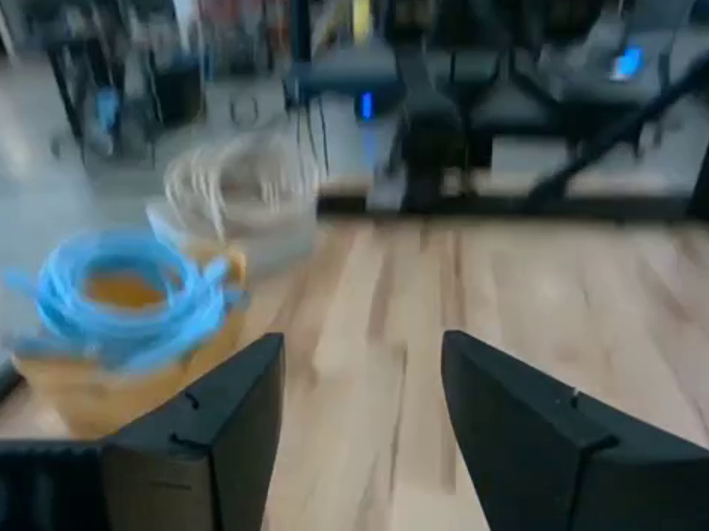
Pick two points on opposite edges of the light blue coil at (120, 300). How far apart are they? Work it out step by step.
Real size: about 17.9 cm
Opposite edges: (35, 300), (240, 300)
Size in pixels = 240 - 35 = 205 px
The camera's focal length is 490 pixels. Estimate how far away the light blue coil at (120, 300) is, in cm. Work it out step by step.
Distance from the camera = focal length * real size / size in pixels = 490 * 17.9 / 205 = 42.8 cm
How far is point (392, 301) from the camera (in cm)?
52.9
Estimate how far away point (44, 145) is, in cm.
373.3
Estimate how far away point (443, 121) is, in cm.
61.4
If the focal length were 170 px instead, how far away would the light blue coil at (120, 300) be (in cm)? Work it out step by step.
Distance from the camera = focal length * real size / size in pixels = 170 * 17.9 / 205 = 14.8 cm
